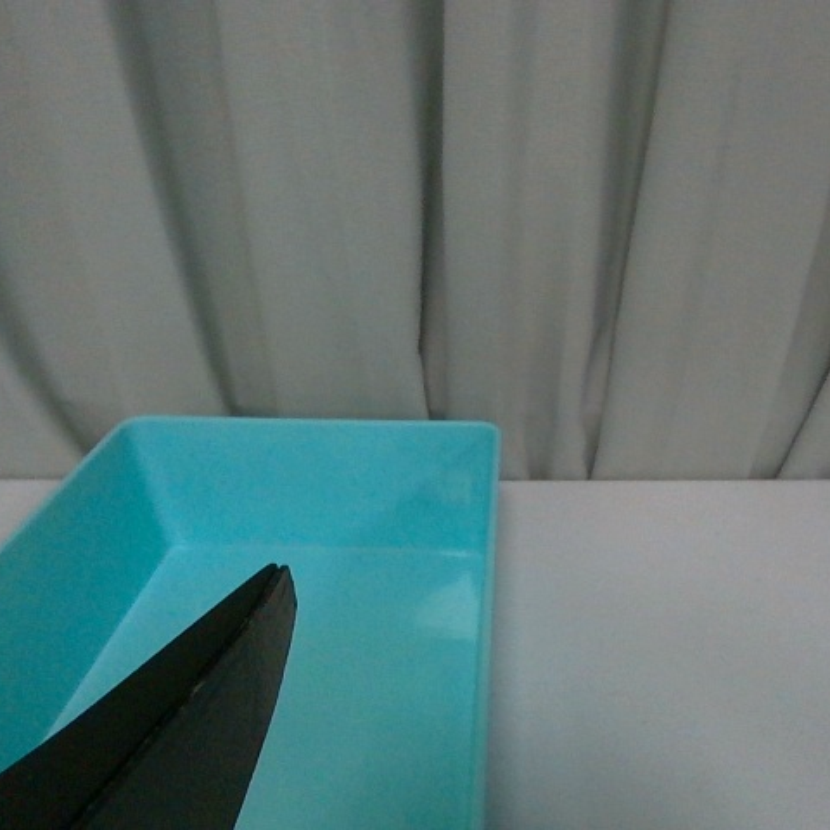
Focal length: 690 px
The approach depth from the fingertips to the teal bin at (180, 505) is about 30.2 centimeters.
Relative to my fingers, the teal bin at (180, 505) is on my left.
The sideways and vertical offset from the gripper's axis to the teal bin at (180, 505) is 22.5 centimeters to the left and 21.3 centimeters down.
